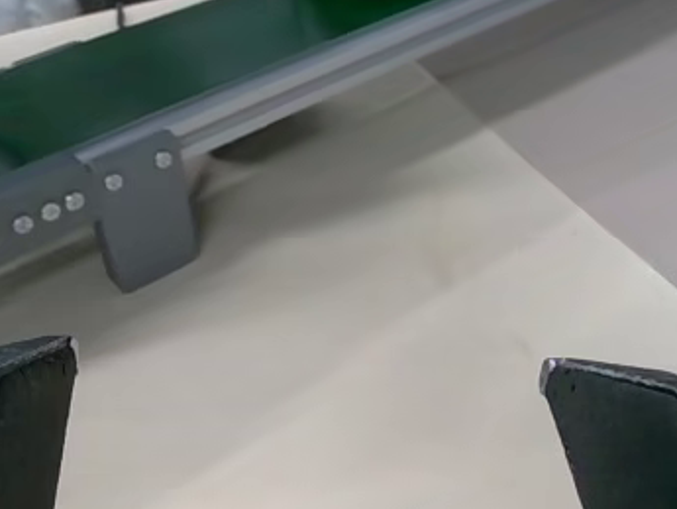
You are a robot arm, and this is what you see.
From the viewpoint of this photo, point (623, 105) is 43.9 cm away.
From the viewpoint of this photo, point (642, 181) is 38.6 cm away.
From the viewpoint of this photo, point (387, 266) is 33.9 cm away.
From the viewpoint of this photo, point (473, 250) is 34.6 cm away.
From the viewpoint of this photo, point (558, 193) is 37.8 cm away.
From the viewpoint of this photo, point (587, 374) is 9.6 cm away.
